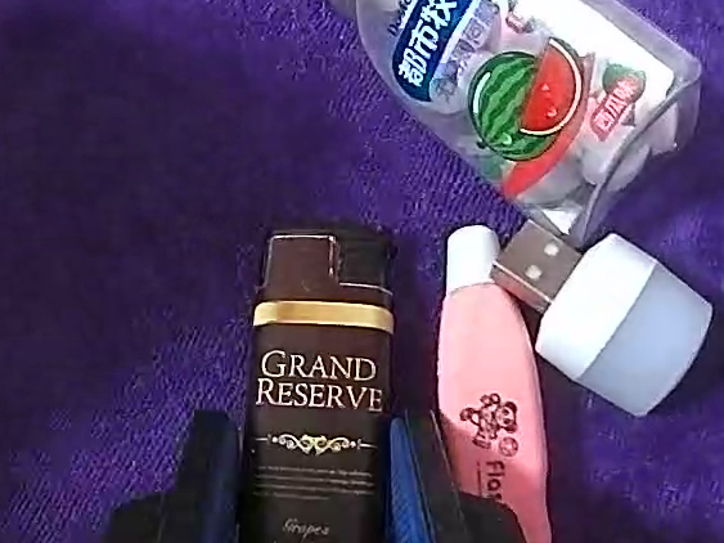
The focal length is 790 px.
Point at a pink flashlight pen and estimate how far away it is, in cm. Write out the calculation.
Position in the image: (493, 418)
Edge pixels: (439, 402), (539, 391)
Size in the image = √((539 - 439)² + (402 - 391)²) = 101 px
Physical size ≈ 1.6 cm
Distance from the camera = focal length · physical size / size in the image = 790 · 1.6 / 101 = 12.5 cm
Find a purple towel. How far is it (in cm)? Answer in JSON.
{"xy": [0, 314], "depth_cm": 14.8}
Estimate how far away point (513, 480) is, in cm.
11.1
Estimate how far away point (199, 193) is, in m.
0.152
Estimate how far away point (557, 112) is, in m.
0.118
